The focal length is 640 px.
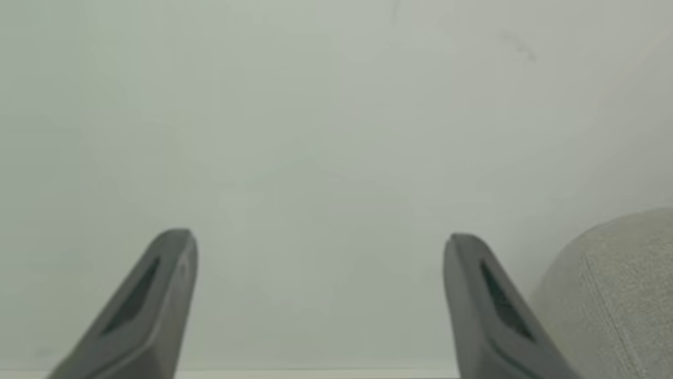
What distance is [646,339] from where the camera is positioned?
0.347 meters

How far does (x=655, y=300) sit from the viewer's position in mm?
366

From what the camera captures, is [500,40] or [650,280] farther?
[500,40]

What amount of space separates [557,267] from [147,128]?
1.306 ft

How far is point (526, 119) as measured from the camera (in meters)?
0.572

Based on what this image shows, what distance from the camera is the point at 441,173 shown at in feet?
1.978

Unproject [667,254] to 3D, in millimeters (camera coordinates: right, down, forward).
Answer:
(208, 41, 396)

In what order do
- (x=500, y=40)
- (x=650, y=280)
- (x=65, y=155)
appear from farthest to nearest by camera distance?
(x=65, y=155), (x=500, y=40), (x=650, y=280)

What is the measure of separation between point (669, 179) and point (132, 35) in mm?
512

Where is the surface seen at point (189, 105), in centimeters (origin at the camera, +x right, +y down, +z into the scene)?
(-14.2, -8.0, 60.1)

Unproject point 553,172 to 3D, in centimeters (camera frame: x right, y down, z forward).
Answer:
(20.2, -1.6, 59.1)

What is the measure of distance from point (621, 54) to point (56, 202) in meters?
0.570

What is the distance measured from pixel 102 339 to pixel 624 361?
33.6cm

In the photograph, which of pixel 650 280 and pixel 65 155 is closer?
pixel 650 280

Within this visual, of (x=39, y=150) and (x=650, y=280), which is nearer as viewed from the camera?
(x=650, y=280)

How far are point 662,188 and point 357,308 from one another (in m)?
0.324

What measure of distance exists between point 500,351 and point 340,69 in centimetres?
50.6

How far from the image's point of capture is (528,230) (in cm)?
61.9

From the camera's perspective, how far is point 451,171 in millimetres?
600

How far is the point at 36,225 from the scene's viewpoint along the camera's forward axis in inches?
26.66

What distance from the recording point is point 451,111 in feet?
1.891

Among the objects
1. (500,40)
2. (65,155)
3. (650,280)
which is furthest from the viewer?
(65,155)

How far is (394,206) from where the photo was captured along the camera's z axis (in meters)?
0.624
